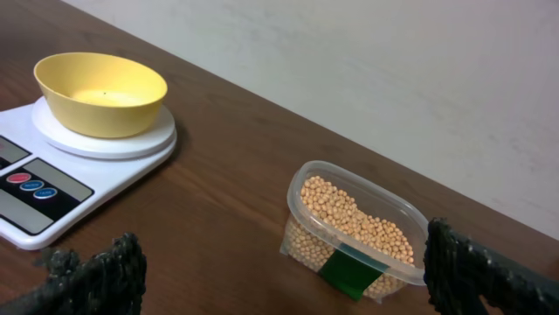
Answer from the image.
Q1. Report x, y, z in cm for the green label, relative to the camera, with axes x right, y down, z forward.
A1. (6.6, 11.0, 26.7)

